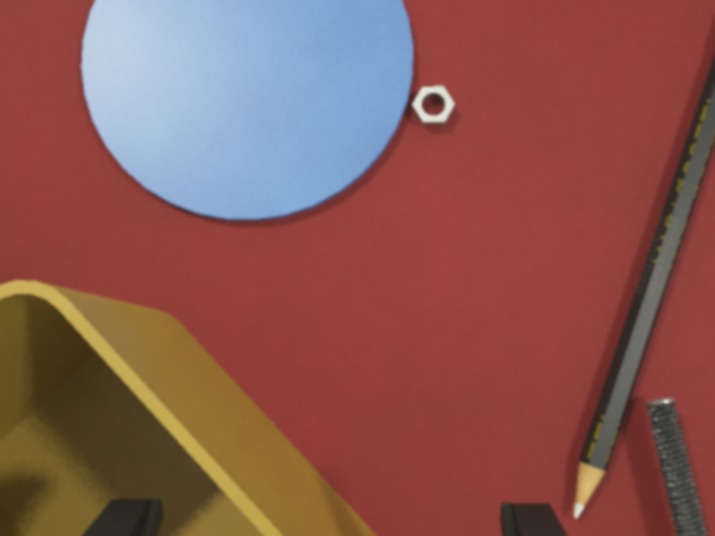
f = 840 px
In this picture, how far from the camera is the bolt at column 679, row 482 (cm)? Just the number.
20.7
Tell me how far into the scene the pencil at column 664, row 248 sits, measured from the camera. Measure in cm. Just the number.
21.9
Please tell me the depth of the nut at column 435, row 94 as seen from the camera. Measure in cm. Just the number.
23.0
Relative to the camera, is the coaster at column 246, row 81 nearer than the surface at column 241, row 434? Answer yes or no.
no
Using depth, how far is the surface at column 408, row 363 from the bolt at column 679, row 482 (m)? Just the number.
0.074
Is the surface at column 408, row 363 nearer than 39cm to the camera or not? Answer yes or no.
yes
